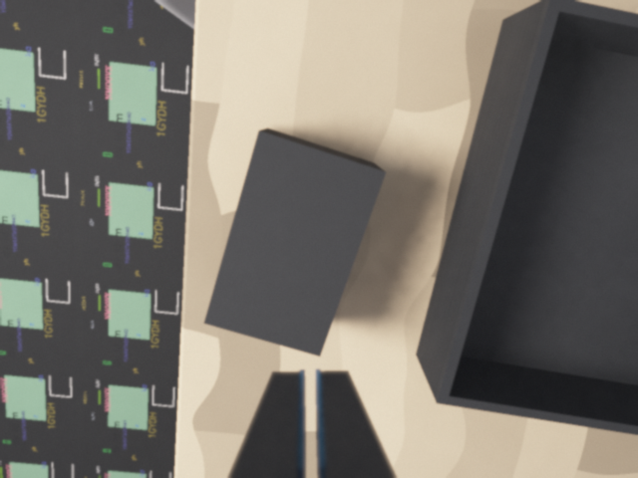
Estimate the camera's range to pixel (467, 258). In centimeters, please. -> 22.9 cm
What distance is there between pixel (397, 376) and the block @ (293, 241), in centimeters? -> 12.2 cm
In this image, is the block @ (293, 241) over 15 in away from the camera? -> no
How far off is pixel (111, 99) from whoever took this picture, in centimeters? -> 104.1 cm
